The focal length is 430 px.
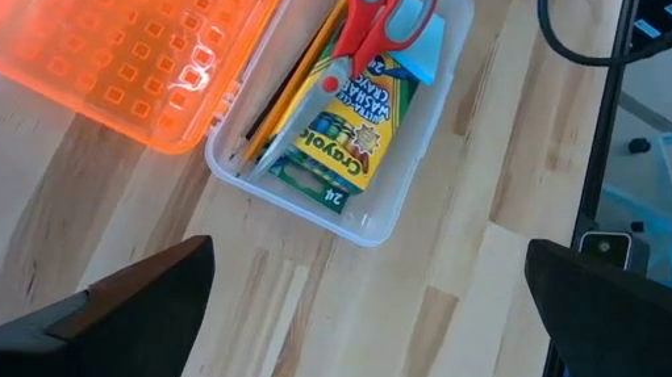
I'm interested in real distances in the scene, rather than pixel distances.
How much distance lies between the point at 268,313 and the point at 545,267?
222mm

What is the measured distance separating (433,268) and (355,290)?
0.223 ft

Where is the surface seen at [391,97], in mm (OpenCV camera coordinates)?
(40, -65, 306)

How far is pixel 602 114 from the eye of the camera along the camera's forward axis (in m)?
0.422

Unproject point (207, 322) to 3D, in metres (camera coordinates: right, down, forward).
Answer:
(-0.083, 0.086, 0.275)

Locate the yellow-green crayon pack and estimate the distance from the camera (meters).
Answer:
(345, 135), 0.287 meters

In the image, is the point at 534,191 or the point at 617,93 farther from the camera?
the point at 617,93

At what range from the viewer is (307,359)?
29.5 cm

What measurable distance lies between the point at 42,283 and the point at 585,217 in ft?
1.416

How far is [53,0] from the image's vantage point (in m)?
0.264

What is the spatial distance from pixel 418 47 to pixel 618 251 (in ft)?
0.764

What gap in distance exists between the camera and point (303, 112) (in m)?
0.275

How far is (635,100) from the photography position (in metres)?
1.737

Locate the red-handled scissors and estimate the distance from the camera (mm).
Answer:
(378, 11), 290 mm

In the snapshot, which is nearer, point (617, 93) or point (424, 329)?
point (424, 329)

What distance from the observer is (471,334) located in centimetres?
34.2

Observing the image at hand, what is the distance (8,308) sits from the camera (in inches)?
9.47

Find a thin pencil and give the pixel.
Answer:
(296, 79)

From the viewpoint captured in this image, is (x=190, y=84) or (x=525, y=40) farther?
(x=525, y=40)

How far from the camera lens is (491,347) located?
34.7cm
